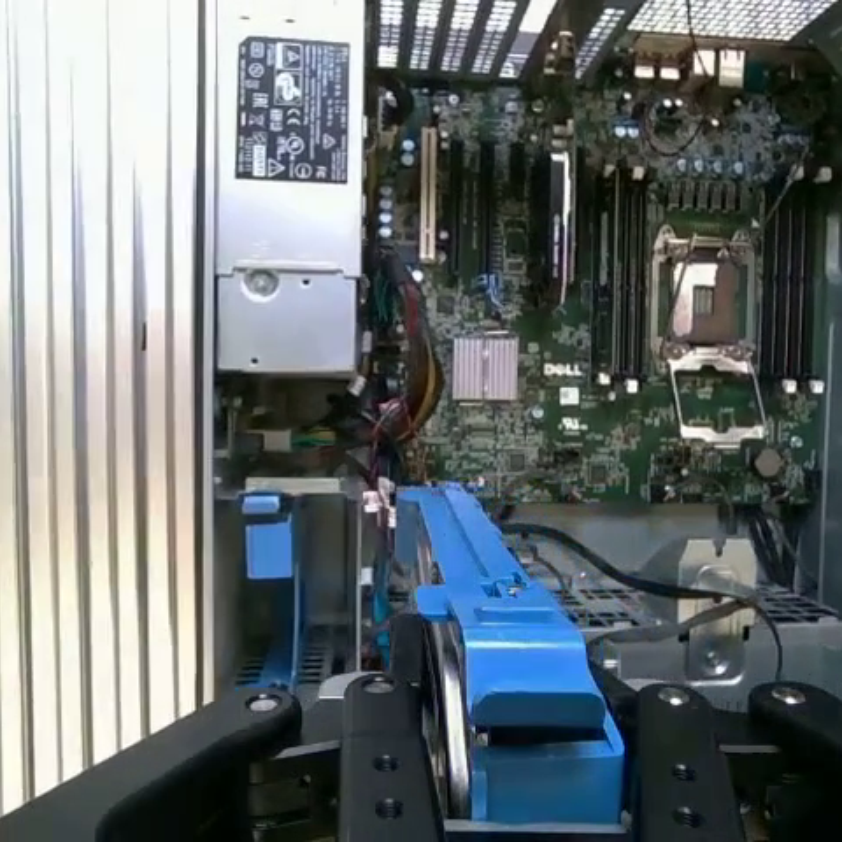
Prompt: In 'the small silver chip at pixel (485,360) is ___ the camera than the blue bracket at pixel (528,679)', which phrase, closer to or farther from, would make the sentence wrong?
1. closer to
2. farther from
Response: 1

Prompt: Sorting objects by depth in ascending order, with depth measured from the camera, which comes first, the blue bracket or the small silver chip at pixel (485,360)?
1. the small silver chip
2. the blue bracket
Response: 2

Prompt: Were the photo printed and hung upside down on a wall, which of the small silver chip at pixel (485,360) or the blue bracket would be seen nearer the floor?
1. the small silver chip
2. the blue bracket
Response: 1

